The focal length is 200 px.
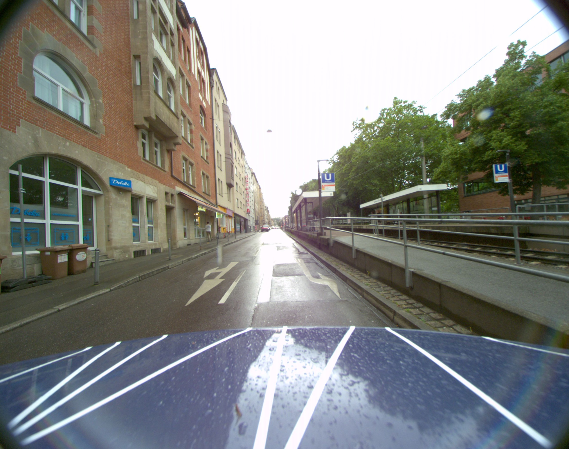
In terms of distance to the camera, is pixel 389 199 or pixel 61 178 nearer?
pixel 61 178

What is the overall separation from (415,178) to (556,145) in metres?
11.8

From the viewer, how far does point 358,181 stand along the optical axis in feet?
89.0

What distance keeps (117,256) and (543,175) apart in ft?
86.8

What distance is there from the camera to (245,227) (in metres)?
43.0

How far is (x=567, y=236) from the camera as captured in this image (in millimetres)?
7700

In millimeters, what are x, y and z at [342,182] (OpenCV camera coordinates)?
(9423, -7217, 32921)

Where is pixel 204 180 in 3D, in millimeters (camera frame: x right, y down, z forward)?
(-7904, -4533, 19539)

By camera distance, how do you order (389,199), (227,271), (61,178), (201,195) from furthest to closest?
(389,199), (201,195), (61,178), (227,271)

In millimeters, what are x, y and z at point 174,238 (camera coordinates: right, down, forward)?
(-7358, 792, 13189)

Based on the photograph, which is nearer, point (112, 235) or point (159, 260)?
point (112, 235)

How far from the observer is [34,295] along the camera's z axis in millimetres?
4753

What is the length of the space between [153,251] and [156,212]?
219cm

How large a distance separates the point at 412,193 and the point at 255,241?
1442 cm

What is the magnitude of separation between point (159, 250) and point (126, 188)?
397cm

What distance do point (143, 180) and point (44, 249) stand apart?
17.2 feet

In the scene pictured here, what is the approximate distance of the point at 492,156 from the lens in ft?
45.5

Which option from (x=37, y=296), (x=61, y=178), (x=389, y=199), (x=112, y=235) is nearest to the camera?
(x=37, y=296)

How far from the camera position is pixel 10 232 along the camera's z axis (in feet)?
17.2

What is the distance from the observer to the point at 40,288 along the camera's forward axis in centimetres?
507

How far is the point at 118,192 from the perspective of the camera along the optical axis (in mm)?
8602

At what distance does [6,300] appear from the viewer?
176 inches

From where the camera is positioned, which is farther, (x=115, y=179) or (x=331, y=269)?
(x=115, y=179)
